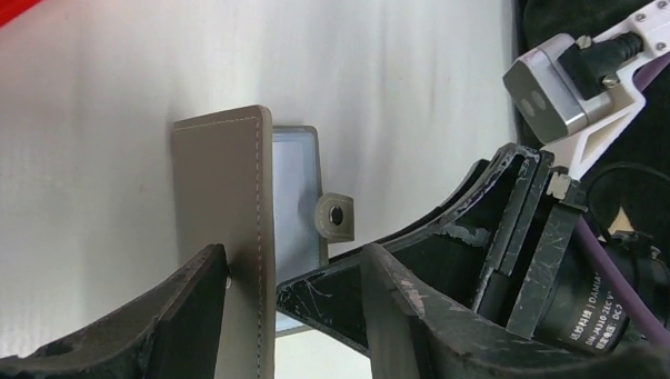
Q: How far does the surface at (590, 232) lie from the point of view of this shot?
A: 20.4 cm
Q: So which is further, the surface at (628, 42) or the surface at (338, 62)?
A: the surface at (338, 62)
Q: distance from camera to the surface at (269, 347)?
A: 14.8 cm
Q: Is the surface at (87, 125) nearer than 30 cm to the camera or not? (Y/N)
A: Y
